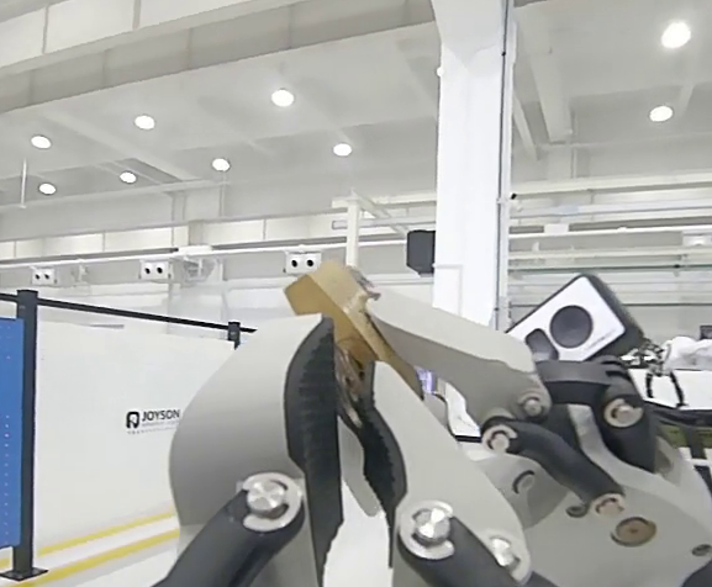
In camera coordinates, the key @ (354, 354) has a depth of 146 mm.
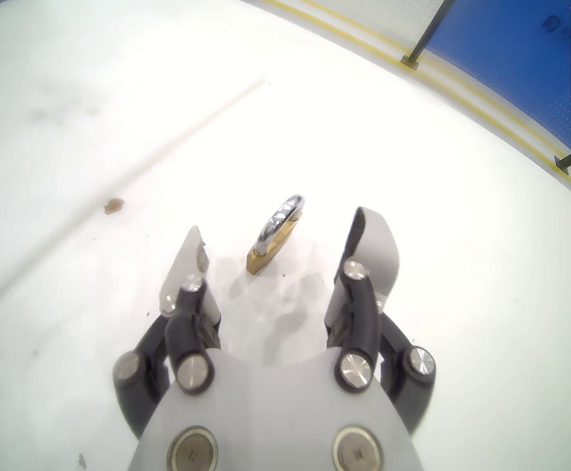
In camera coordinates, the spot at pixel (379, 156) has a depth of 230 mm.
